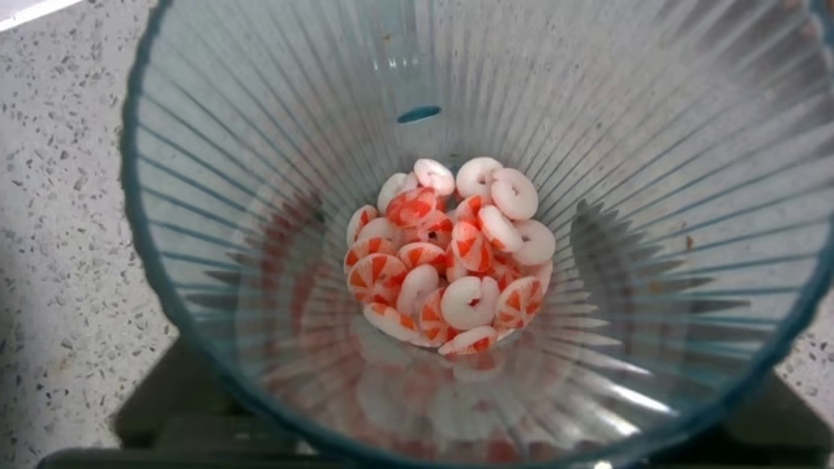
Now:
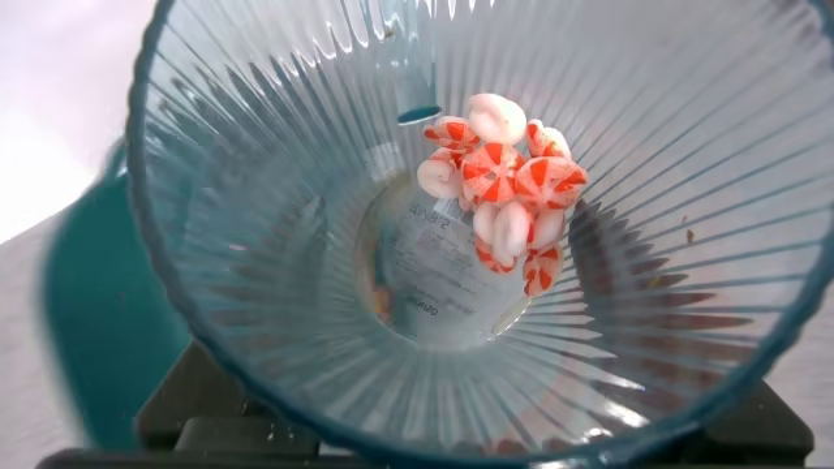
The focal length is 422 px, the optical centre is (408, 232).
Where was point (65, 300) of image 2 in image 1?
out of view
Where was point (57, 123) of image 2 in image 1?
out of view
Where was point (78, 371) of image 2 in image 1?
out of view
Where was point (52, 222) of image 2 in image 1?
out of view
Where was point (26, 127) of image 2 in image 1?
out of view
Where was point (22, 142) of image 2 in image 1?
out of view
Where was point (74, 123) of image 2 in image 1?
out of view
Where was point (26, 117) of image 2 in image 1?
out of view
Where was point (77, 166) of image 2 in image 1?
out of view
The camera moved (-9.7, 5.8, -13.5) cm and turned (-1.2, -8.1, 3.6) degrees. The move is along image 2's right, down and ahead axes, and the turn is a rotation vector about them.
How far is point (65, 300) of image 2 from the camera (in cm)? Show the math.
Match in image 1: out of view, so can't triangulate
Estimated depth ≈ 26.7 cm
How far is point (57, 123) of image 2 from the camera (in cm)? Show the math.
Match in image 1: out of view, so can't triangulate
Estimated depth ≈ 27.4 cm
